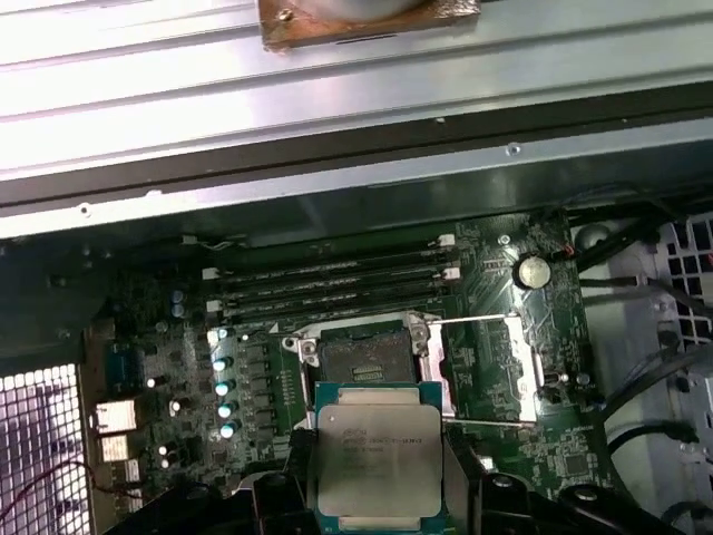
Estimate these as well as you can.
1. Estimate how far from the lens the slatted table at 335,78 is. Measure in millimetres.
Approximately 315 millimetres.
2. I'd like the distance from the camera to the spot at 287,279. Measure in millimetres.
Approximately 285 millimetres.
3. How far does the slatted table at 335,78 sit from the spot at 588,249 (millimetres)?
Approximately 211 millimetres.
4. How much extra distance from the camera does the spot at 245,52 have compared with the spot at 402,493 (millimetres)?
Approximately 168 millimetres.
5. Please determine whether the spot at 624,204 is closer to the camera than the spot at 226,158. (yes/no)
No.
